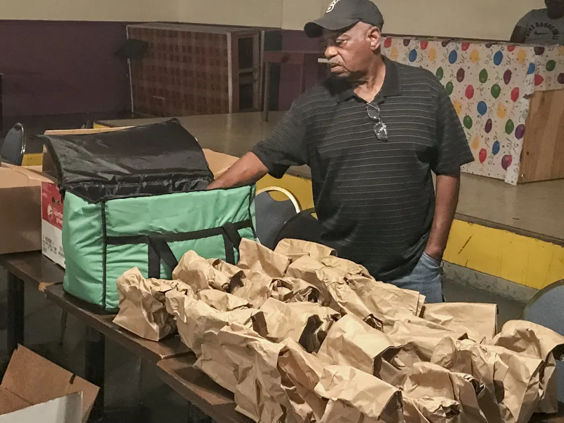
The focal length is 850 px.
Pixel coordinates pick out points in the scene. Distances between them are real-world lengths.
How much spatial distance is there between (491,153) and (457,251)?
137 cm

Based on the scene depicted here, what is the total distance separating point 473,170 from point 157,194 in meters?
4.26

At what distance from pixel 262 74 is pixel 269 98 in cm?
32

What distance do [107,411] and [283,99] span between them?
683cm

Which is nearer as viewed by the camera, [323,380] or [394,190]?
[323,380]

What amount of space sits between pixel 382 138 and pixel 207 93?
23.7ft

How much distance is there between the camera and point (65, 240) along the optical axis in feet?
6.82

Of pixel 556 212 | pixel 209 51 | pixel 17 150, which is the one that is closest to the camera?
pixel 17 150

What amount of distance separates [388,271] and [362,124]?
434mm

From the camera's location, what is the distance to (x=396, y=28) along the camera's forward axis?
27.9 ft

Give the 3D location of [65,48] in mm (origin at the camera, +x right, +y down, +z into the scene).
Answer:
(-2611, -1976, 10037)

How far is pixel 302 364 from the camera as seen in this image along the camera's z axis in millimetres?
1525

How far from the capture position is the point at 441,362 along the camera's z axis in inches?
61.7

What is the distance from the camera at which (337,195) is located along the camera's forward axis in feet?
7.96

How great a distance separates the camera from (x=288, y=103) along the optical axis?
9.54 meters

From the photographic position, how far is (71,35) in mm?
10037

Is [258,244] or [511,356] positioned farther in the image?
[258,244]

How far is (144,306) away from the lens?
191 centimetres

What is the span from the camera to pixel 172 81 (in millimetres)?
9939

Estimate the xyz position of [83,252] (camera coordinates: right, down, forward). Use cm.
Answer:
(-49, 10, 205)

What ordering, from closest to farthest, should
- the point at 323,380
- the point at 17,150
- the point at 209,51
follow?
the point at 323,380
the point at 17,150
the point at 209,51

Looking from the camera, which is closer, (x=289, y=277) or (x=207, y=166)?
(x=289, y=277)

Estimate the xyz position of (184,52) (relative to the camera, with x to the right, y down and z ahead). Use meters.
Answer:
(-1.11, -1.82, 9.60)
